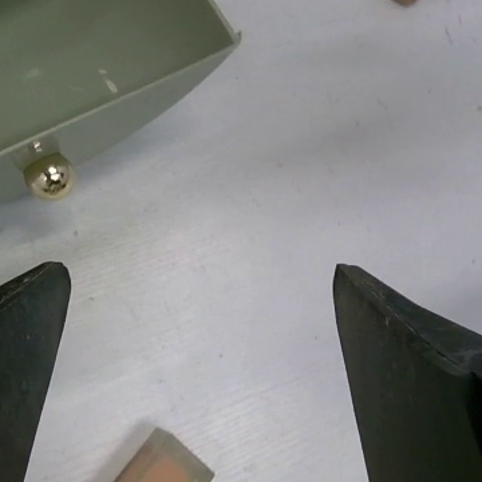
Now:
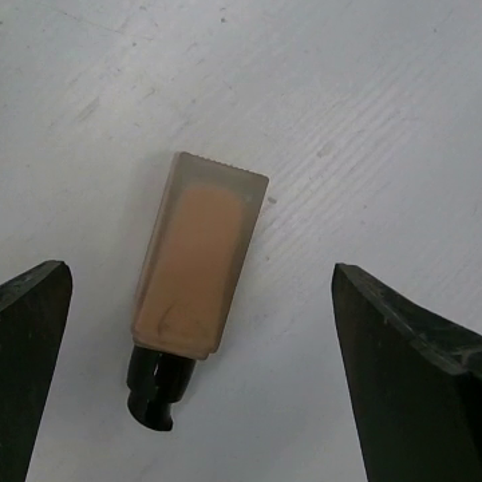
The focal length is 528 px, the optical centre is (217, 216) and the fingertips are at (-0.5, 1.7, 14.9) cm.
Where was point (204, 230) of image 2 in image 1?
out of view
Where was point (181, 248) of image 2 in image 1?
out of view
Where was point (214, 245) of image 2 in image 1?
out of view
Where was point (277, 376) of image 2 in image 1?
out of view
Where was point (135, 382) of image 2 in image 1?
out of view
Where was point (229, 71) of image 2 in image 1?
[211, 389]
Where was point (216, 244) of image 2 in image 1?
out of view
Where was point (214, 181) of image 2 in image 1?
[180, 460]
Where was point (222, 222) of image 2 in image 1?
out of view
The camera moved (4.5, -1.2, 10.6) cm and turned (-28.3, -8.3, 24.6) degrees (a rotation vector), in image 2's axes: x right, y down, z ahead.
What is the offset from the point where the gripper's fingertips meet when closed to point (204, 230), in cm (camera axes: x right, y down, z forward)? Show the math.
Same point in image 1: out of view, so can't triangulate
Depth ≈ 17.6 cm
Right of the camera = (x - centre x) × depth / focal length = (204 - 217) × 17.6 / 528 = -0.4 cm
Down from the camera = (y - centre y) × depth / focal length = (230 - 216) × 17.6 / 528 = 0.5 cm
From the fingertips = (right, down, depth) - fingertips = (-0.4, 0.5, 17.6) - (-0.5, 1.7, 14.9) = (0.1, -1.2, 2.7) cm
If I closed now, would that point be between the fingertips? no
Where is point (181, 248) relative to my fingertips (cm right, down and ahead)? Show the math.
Same point in image 1: out of view, so can't triangulate
Depth ≈ 17.5 cm
Right of the camera = (x - centre x) × depth / focal length = (181 - 217) × 17.5 / 528 = -1.2 cm
Down from the camera = (y - centre y) × depth / focal length = (248 - 216) × 17.5 / 528 = 1.1 cm
From the fingertips = (right, down, depth) - fingertips = (-1.2, 1.1, 17.5) - (-0.5, 1.7, 14.9) = (-0.7, -0.6, 2.6) cm
If I closed now, would that point be between the fingertips? no
